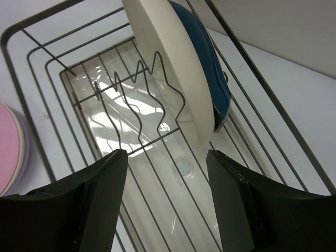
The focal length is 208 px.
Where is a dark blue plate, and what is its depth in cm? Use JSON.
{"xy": [207, 58], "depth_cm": 20.1}
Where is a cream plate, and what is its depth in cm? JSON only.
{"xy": [173, 63], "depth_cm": 14.2}
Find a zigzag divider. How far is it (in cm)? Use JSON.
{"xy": [124, 94], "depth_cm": 36.0}
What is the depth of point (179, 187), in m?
0.33
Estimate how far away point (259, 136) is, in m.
0.35
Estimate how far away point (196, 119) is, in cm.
16.7
